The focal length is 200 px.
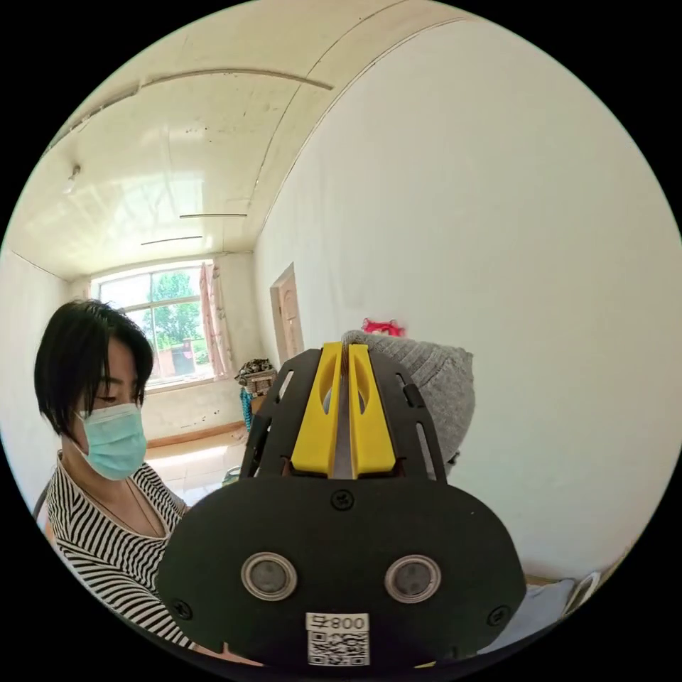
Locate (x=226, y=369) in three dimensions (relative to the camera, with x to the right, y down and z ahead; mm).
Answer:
(-2088, 387, 3194)

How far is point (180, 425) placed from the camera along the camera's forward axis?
2.727 meters

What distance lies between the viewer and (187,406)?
111.76 inches

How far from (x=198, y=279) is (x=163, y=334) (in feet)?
3.922

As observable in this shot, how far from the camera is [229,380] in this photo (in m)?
3.257

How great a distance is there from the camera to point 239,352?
3344 mm

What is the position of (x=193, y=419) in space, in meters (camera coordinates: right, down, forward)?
(-2.702, 1.301, 2.869)

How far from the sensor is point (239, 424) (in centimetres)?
326.2

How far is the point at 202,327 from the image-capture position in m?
3.090

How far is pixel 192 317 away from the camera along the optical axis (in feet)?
9.868

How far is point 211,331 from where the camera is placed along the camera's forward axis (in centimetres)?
309.5

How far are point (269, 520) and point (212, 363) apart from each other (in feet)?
12.498

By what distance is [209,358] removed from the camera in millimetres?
3059

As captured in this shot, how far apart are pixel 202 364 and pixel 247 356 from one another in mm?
876

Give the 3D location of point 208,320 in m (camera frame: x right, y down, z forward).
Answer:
(-2.400, -0.473, 3.065)
